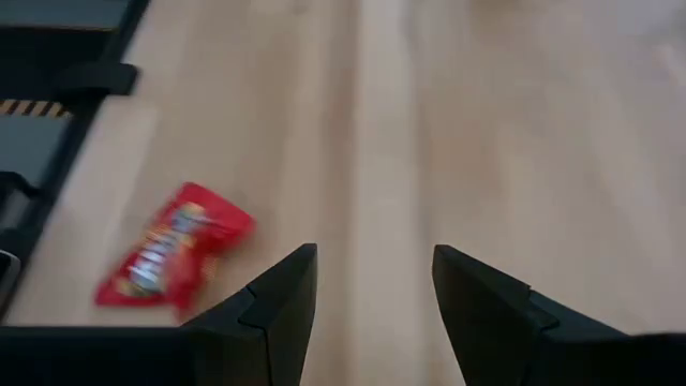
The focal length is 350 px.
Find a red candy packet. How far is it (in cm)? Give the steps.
Pixel: (200, 224)
Opposite edges: (138, 306), (221, 198)
Size in the image = √((221 − 138)² + (306 − 198)²) = 136 px
Real size ≈ 7.1 cm
Distance from the camera = focal length × real size / size in the image = 350 × 7.1 / 136 = 18.3 cm
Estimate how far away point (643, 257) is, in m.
0.197
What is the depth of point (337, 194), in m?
0.217
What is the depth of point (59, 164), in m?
0.227
